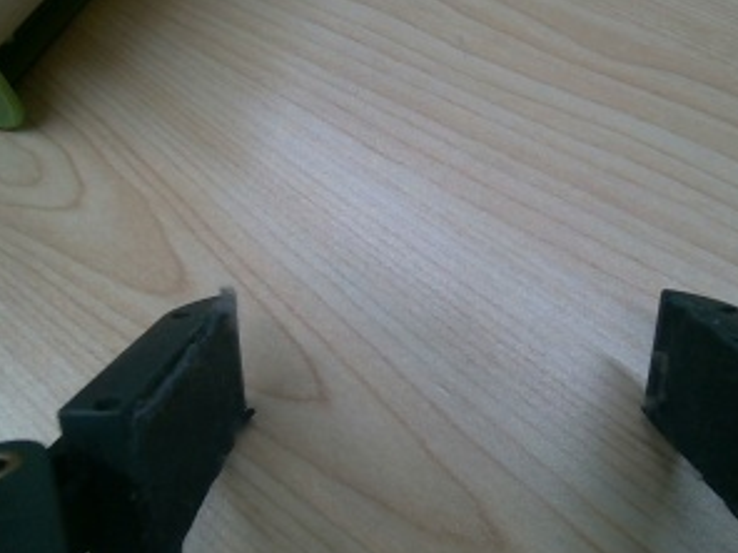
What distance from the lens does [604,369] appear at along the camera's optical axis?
106 millimetres

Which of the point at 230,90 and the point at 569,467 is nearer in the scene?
the point at 569,467

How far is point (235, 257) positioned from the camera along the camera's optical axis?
0.123m

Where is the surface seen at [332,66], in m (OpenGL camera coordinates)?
(-0.010, 0.059, -0.154)

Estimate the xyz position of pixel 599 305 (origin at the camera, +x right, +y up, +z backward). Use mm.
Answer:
(49, -6, -113)

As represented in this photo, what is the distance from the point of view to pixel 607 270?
11.7 centimetres

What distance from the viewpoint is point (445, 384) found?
0.106 m

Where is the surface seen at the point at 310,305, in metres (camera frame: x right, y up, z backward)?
(-0.012, -0.006, -0.116)

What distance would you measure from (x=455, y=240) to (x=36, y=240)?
0.096 metres

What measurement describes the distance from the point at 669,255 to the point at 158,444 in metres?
0.110

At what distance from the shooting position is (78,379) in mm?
111

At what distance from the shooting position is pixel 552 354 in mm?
108

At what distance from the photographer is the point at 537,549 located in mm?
91

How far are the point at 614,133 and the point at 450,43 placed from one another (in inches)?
2.13

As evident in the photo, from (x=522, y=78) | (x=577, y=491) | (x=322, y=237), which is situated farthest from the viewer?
(x=522, y=78)

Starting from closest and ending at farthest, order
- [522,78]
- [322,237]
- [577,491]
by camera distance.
1. [577,491]
2. [322,237]
3. [522,78]

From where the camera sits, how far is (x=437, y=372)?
0.107 meters

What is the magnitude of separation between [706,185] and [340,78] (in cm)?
9.9

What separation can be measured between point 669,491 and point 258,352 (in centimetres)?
8.2

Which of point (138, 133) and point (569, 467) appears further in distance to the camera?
point (138, 133)

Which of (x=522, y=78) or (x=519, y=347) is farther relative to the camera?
(x=522, y=78)

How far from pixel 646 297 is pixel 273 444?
0.083 meters

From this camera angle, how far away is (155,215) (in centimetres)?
13.0
